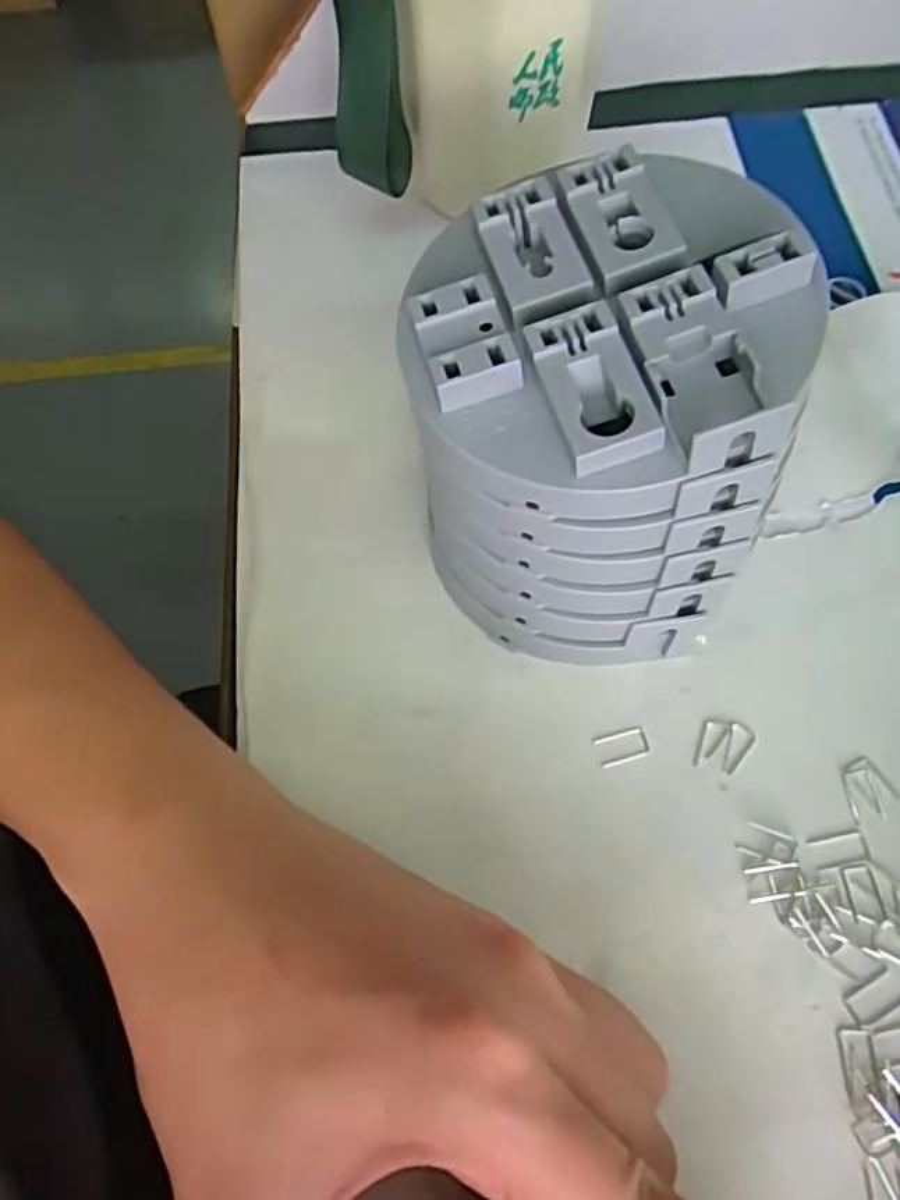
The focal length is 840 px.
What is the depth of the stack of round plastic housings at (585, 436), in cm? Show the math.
Edge pixels: (614, 150), (611, 663)
Actual size: about 14.6 cm
Size in pixels = sqrt((614 - 611)^2 + (663 - 150)^2) = 513 px
Distance from the camera = focal length * actual size / size in pixels = 840 * 14.6 / 513 = 23.9 cm
